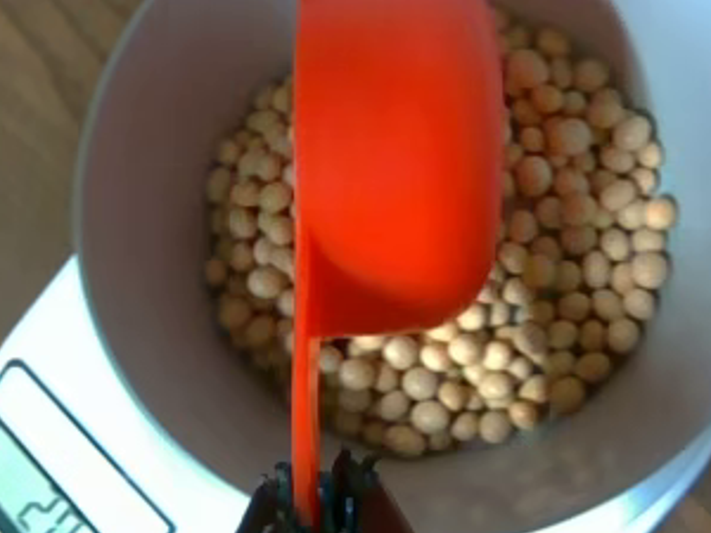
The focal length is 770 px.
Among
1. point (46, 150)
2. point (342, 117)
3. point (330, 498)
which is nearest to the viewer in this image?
point (330, 498)

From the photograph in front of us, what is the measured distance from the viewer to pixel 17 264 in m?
0.237

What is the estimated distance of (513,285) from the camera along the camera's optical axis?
155 millimetres

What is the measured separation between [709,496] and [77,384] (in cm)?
15.9

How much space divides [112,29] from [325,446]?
159 millimetres

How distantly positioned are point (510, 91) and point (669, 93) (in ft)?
0.102

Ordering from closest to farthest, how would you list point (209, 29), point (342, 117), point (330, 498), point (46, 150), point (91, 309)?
point (330, 498) < point (342, 117) < point (91, 309) < point (209, 29) < point (46, 150)

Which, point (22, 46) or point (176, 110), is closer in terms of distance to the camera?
point (176, 110)

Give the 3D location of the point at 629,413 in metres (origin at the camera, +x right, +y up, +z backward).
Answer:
(0.046, -0.025, -0.133)

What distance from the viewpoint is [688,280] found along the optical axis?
141mm

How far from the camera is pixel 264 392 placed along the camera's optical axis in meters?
0.160

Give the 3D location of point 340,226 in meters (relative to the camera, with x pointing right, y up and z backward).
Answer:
(-0.002, 0.006, -0.105)

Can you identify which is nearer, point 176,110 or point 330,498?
point 330,498

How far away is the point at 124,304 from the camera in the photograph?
0.462 ft

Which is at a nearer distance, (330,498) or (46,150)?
(330,498)

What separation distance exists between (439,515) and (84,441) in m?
0.114

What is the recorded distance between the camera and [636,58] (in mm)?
148

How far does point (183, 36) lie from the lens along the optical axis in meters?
0.151

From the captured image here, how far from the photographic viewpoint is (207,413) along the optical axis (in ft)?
0.457

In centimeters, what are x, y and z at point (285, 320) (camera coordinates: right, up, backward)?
(-1.5, -1.1, -15.9)

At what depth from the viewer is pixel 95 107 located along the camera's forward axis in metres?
0.141

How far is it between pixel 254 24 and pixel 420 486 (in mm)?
99
